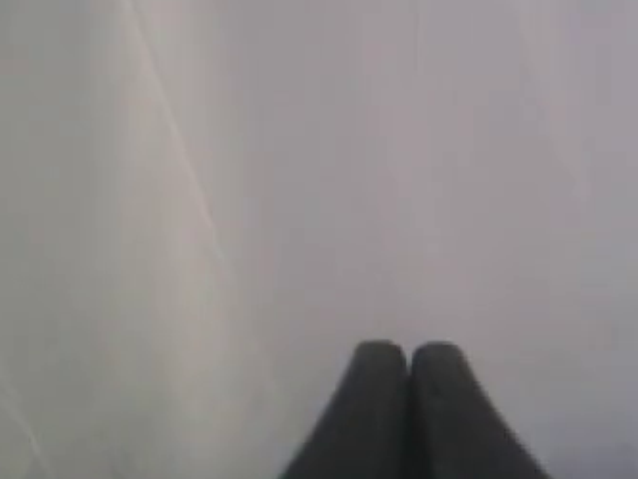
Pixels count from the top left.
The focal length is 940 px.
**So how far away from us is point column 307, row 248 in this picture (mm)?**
654

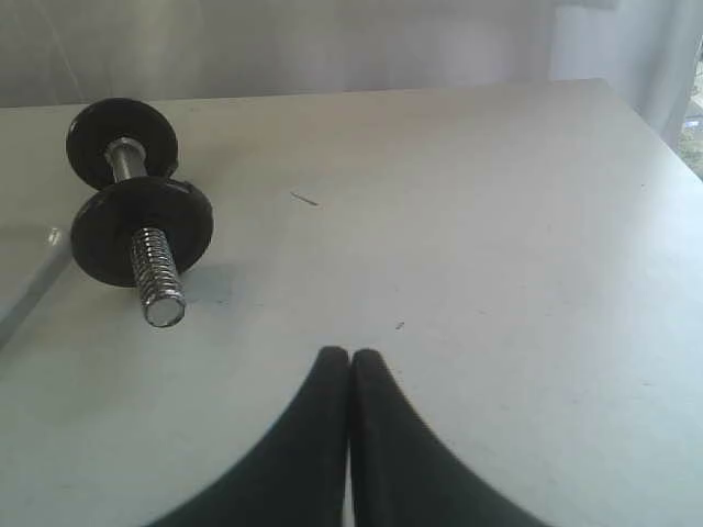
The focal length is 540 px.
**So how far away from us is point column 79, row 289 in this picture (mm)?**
408

